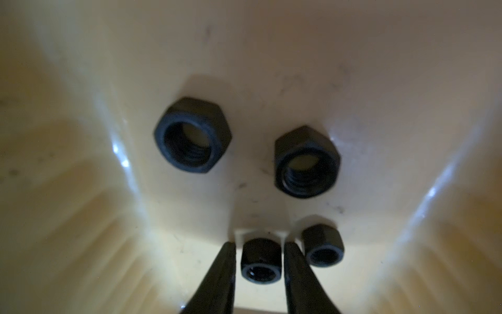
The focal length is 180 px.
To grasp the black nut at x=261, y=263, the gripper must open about 2.0 cm.
